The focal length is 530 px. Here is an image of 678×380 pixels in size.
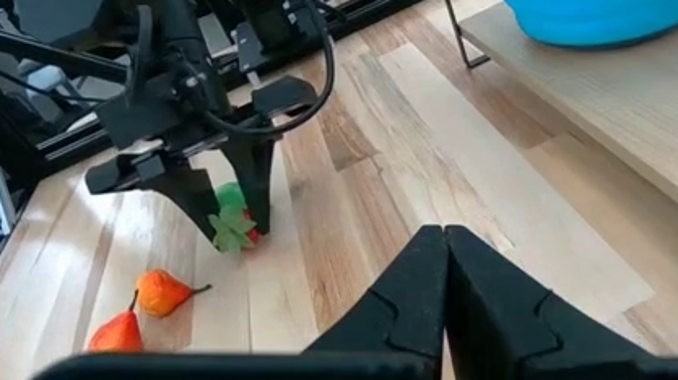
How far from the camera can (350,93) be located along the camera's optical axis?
561 mm

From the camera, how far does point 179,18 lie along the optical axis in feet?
1.279

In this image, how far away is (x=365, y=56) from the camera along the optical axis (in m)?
0.618

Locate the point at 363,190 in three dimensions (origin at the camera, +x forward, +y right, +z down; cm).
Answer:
(42.1, 2.0, 0.0)

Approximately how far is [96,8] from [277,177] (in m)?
0.214

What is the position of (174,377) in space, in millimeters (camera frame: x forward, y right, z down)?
(37, -11, 12)

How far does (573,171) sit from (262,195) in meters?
0.225

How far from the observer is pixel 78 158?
72.0 centimetres

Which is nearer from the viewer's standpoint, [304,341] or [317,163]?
[304,341]

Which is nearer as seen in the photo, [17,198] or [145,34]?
[145,34]

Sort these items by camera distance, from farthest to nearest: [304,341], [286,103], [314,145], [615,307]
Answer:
[314,145] > [286,103] > [304,341] > [615,307]

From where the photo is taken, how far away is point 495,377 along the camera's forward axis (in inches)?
2.69

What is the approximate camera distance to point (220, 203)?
1.413 feet

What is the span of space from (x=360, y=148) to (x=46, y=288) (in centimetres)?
30.7

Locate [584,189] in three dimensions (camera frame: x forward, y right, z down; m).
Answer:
(0.326, 0.158, 0.000)

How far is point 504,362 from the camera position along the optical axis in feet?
0.208

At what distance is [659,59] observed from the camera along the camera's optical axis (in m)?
0.310

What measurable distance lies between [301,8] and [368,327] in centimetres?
68.3

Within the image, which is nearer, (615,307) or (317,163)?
(615,307)

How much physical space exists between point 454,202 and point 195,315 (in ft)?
0.656

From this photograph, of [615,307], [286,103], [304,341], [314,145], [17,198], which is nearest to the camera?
[615,307]

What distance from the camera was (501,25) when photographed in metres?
0.429

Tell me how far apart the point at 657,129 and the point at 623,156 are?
23 millimetres
